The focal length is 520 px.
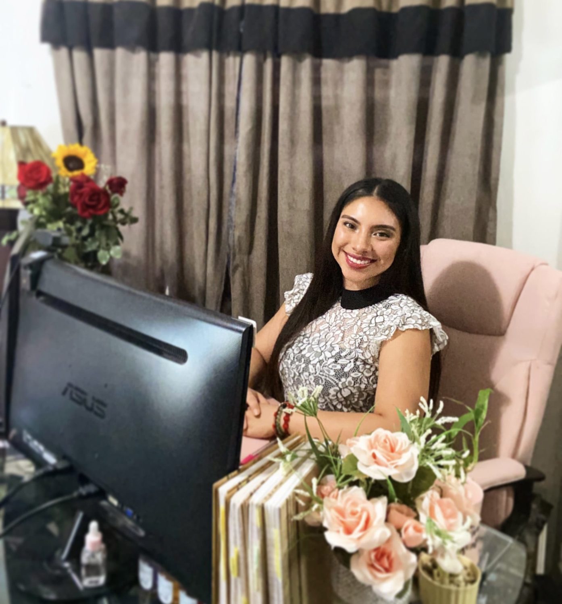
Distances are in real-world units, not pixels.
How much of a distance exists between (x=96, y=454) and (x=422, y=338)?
58cm

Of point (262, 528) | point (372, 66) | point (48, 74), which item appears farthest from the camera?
point (48, 74)

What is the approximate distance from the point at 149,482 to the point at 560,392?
0.71 metres

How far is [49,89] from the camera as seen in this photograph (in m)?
1.23

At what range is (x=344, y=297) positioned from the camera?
36.4 inches

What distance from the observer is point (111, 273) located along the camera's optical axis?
4.22 ft

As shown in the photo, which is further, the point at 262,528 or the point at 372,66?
the point at 372,66

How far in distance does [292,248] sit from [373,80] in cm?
35

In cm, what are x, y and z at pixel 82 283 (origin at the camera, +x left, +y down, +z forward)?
(35, -3, 92)

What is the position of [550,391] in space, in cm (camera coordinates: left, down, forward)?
(-47, 16, 91)

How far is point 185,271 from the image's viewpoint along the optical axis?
1.17 metres

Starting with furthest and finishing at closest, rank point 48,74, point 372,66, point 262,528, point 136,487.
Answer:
1. point 48,74
2. point 372,66
3. point 136,487
4. point 262,528

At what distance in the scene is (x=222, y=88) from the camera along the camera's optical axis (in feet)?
3.68

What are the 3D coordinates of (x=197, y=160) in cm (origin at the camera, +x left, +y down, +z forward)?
(18, -31, 115)

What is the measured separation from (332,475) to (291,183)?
1.86 feet

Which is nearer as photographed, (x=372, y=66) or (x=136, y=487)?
(x=136, y=487)

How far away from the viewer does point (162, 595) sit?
857mm

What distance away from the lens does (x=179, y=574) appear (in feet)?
2.46

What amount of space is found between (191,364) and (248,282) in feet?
1.27

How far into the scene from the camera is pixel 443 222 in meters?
0.93

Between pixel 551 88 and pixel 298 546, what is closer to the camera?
pixel 298 546

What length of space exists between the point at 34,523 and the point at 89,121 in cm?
90

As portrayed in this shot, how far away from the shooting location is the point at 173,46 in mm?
1159
